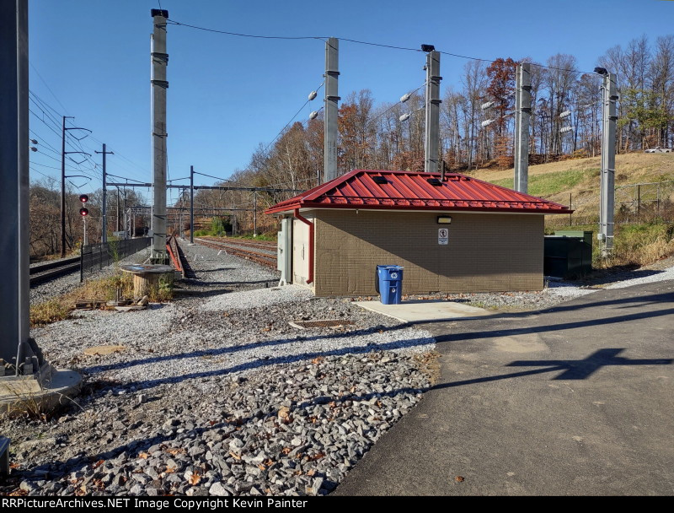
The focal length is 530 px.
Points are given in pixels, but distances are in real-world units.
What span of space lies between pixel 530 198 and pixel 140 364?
13000 mm

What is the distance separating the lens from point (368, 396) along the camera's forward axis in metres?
6.05

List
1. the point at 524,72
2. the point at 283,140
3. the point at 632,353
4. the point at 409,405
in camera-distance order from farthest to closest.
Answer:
the point at 283,140 > the point at 524,72 > the point at 632,353 > the point at 409,405

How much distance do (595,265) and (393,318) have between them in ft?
49.0

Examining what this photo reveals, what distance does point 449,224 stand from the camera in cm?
1538

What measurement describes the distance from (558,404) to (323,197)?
9271mm

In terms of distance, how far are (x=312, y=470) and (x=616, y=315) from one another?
31.4 ft

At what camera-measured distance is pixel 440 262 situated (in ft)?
50.4

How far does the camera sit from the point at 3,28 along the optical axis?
5902 mm

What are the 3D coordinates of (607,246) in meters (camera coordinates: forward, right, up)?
(23.70, 11.98, 0.43)

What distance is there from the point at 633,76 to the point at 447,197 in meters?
79.9

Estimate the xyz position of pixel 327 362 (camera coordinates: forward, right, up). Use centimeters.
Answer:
(754, -14, -149)

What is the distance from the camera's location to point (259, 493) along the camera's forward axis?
3.89 m

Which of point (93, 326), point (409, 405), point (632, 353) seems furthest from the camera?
point (93, 326)

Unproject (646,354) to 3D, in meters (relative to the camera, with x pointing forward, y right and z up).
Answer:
(7.90, 4.58, -1.45)

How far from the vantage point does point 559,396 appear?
6.02 m

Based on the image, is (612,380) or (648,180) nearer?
(612,380)

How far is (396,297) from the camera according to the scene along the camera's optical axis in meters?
13.1

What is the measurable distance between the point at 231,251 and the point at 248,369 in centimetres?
3590

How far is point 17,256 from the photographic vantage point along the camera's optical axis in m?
6.00

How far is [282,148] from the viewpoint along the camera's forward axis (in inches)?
3034

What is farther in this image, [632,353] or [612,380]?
[632,353]

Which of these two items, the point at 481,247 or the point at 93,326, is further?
the point at 481,247
